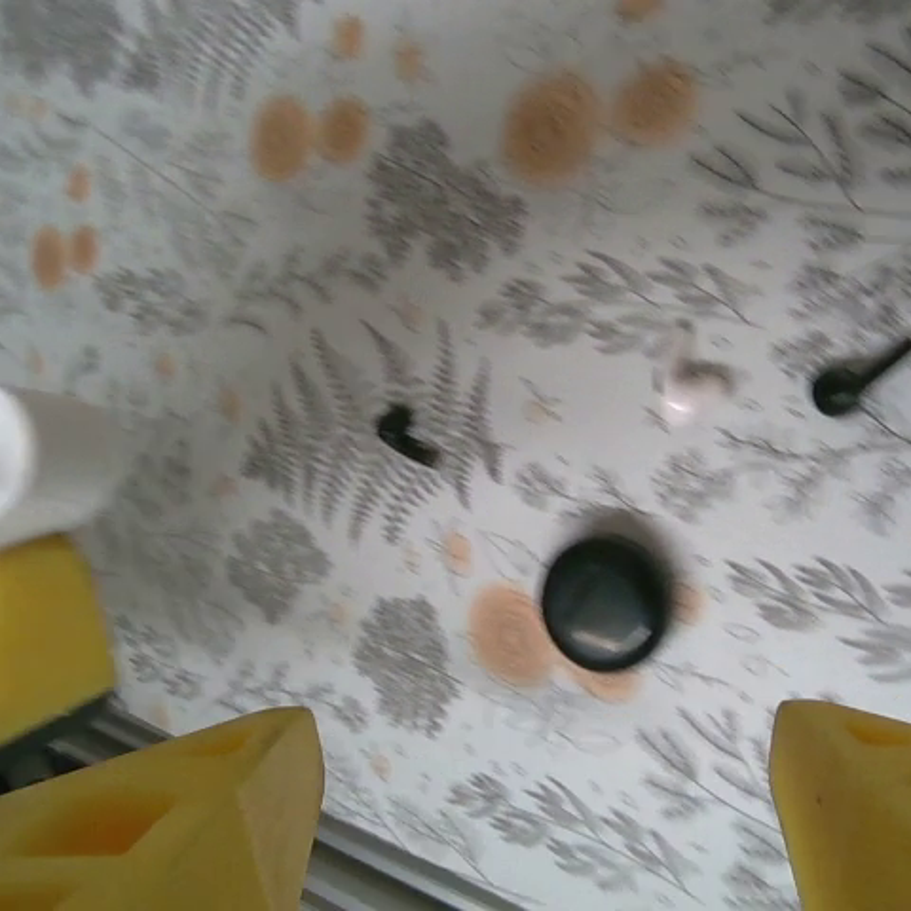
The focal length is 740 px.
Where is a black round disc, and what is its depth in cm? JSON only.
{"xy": [604, 598], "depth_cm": 25.3}
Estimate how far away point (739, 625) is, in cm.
24.9
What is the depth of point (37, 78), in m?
0.452
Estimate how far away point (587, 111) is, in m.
0.266
